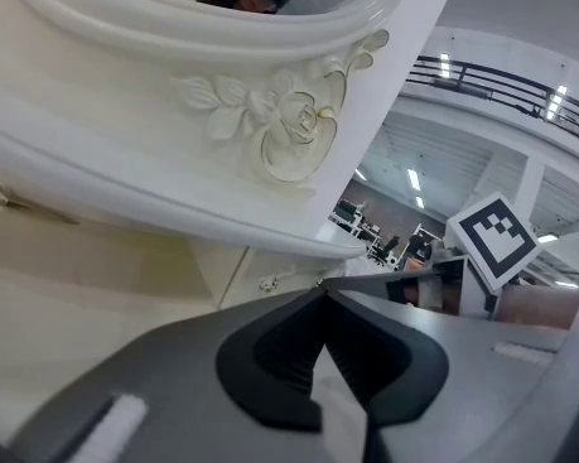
- point (414, 215) camera range: 4.00m.
- point (476, 158) camera range: 1.75m.
- point (217, 303) camera range: 0.17m.
- point (448, 105) camera range: 1.47m.
- point (432, 139) camera range: 2.11m.
- point (418, 153) camera range: 2.72m.
- camera depth of point (352, 203): 4.95m.
- est. distance point (432, 139) to point (414, 215): 2.33m.
